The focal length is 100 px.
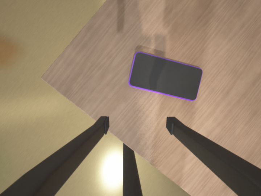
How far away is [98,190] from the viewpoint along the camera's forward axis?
1049mm

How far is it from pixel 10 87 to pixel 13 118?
0.943 feet

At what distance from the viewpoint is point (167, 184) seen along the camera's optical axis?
1100 mm

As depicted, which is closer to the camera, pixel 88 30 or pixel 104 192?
pixel 88 30

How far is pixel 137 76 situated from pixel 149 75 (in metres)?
0.02

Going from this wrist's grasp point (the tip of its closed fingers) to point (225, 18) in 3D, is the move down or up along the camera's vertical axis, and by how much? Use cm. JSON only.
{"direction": "up", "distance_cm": 19.6}

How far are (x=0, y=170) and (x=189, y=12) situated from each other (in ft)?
5.81

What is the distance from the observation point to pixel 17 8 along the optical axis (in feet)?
3.05

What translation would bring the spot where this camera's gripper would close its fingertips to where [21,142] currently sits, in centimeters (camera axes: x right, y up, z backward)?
(-104.2, -39.4, -84.6)

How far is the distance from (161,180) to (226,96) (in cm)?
124.2

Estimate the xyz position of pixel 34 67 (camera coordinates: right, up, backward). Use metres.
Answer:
(-0.896, 0.282, -0.960)

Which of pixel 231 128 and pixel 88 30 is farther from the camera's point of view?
pixel 231 128

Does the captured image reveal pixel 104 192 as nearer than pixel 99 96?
No

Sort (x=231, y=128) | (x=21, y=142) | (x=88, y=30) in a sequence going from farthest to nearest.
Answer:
(x=21, y=142) > (x=231, y=128) > (x=88, y=30)

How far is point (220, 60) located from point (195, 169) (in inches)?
9.48

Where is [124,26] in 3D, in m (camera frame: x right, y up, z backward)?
(-0.012, 0.139, -0.203)

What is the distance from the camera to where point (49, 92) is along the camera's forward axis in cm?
97.8

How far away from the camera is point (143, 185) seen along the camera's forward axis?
42.58 inches

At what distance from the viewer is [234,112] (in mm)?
227

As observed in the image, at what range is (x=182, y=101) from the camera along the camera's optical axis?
0.22 metres

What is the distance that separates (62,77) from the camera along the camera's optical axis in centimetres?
19.8

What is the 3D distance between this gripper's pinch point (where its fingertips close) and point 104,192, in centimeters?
134.4

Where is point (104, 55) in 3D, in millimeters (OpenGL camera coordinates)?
(-52, 83, -202)

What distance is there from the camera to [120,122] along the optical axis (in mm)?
210

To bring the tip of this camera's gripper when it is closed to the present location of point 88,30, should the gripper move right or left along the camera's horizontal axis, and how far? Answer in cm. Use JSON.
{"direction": "left", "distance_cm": 8.9}

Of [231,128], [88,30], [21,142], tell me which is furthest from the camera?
[21,142]

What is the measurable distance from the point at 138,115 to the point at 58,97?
104.8 cm
